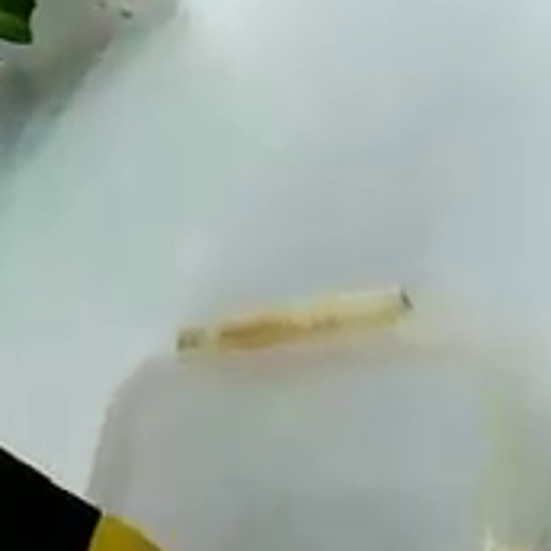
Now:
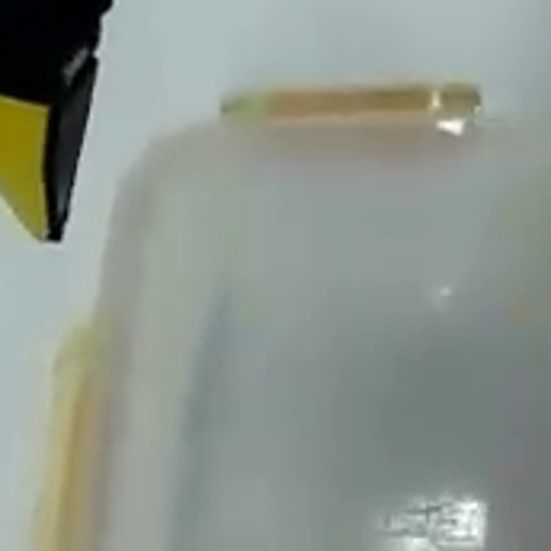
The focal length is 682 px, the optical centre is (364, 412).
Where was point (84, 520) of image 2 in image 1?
out of view
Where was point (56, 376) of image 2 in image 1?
out of view
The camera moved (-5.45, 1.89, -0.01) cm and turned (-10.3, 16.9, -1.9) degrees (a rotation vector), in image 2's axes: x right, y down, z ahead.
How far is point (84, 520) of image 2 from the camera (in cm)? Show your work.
Match in image 1: out of view, so can't triangulate
Depth by eye ≈ 20.0 cm
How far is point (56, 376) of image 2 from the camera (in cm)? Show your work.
Match in image 1: out of view, so can't triangulate
Depth by eye ≈ 21.6 cm
